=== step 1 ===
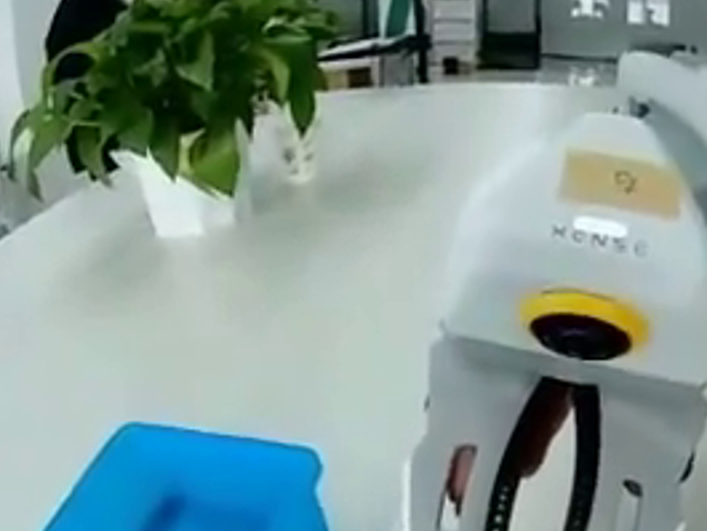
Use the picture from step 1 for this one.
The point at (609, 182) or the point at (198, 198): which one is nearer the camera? The point at (609, 182) sits closer.
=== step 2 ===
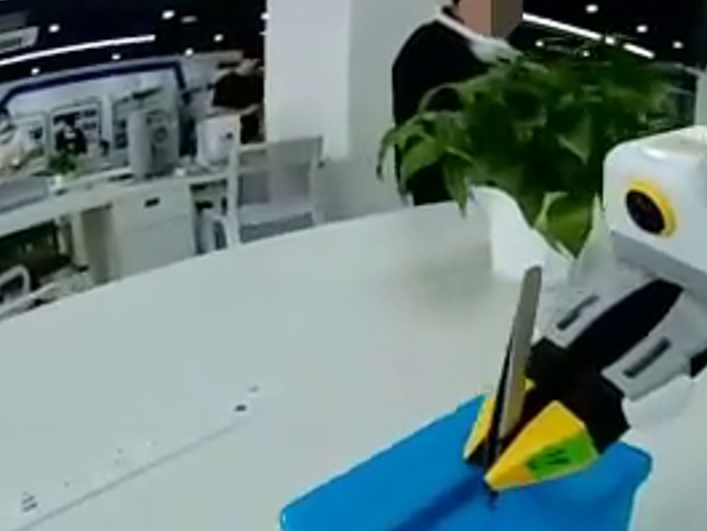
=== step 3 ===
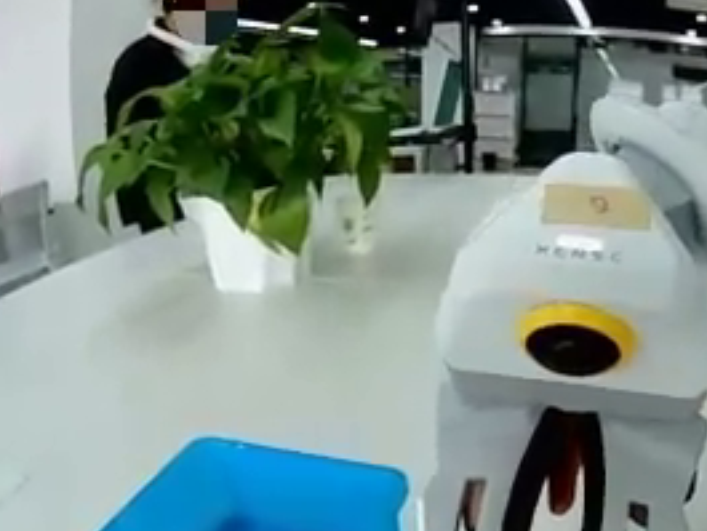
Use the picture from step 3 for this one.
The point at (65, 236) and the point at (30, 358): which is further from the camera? The point at (65, 236) is farther.
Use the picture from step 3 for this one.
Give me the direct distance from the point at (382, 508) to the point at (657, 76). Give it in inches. The distance is about 241.0 inches.
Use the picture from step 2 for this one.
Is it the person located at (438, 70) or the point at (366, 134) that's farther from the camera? The point at (366, 134) lies farther out.
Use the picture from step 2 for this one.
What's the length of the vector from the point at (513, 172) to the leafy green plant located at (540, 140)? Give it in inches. About 2.1 inches, straight-line.
